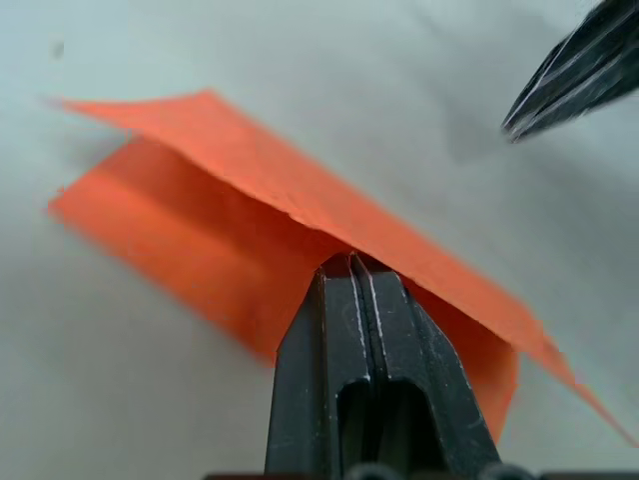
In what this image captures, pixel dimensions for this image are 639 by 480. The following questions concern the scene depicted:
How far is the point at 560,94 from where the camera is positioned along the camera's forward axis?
139 millimetres

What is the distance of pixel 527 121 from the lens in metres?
0.143

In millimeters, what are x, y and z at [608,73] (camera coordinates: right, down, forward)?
(99, -57, 133)

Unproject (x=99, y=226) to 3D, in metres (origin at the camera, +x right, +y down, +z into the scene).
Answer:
(-0.061, -0.004, 0.108)

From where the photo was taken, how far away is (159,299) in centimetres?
9.9

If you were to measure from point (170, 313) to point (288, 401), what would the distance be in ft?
0.173

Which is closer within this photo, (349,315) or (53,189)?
(349,315)

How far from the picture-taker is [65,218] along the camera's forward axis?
0.107 meters

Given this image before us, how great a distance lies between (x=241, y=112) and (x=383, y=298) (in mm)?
101

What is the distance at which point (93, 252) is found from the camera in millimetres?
105

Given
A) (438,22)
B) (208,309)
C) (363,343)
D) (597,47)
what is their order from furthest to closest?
(438,22) > (597,47) > (208,309) > (363,343)

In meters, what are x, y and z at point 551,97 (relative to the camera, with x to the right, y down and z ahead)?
(0.084, -0.051, 0.140)

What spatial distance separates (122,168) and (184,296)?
4.6 cm

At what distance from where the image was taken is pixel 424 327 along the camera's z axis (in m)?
0.068

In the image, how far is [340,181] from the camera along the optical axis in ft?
0.465

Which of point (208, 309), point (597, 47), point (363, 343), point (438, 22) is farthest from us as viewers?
point (438, 22)

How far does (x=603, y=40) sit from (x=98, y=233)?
0.174 m

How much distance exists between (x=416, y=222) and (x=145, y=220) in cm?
9.1

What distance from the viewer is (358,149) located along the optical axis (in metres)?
0.154

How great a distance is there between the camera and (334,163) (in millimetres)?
147

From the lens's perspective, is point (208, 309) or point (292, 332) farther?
point (208, 309)

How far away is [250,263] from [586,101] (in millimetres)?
128

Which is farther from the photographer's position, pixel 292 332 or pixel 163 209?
pixel 163 209
